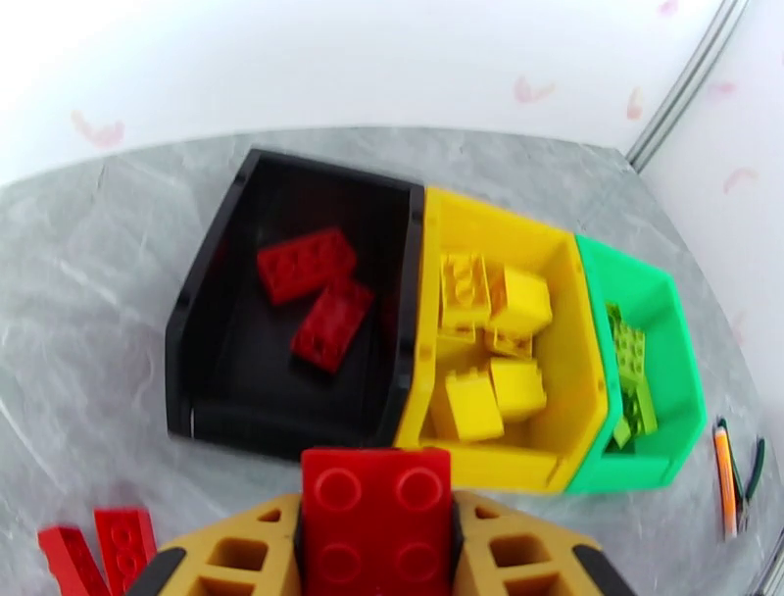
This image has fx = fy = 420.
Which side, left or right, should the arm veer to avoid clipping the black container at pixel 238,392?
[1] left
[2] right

[2] right

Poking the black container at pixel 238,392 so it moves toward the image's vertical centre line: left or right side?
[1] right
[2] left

[2] left

